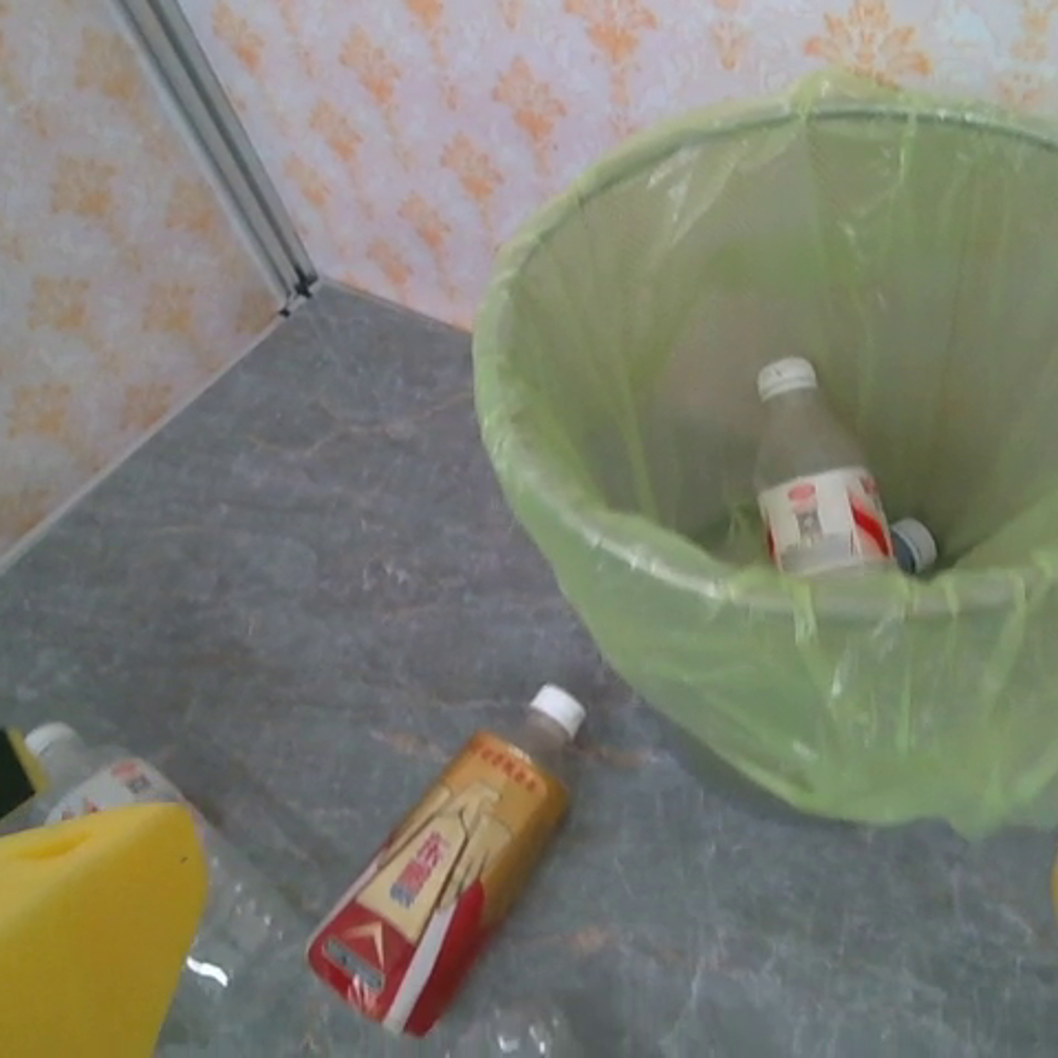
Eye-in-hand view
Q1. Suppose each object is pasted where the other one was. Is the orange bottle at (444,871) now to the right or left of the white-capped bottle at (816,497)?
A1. right

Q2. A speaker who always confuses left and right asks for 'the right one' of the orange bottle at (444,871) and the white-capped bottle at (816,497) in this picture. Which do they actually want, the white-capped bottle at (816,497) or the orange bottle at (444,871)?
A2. the orange bottle

